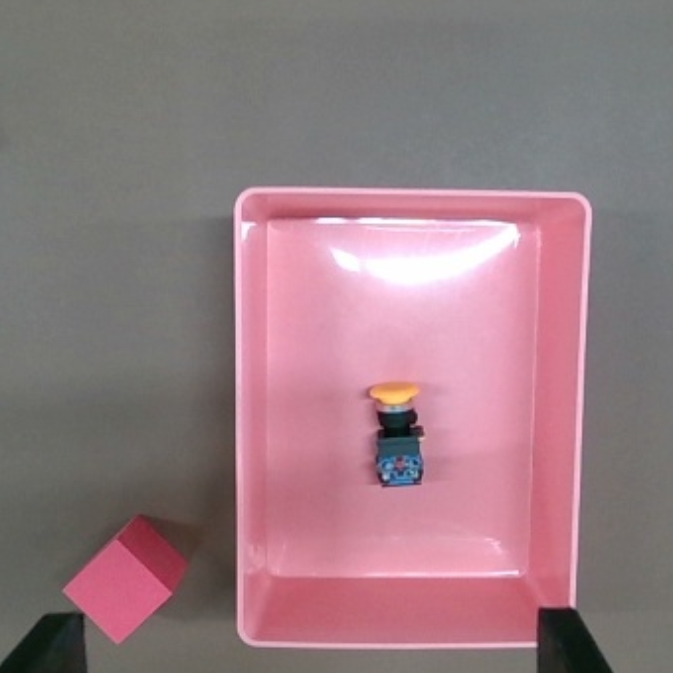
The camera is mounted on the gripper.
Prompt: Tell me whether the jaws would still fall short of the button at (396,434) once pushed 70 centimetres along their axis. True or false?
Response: false

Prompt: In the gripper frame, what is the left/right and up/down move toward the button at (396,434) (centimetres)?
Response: You'd move 4.1 centimetres right and 5.9 centimetres down.

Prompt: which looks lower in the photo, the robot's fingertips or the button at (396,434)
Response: The robot's fingertips are lower in the photo.

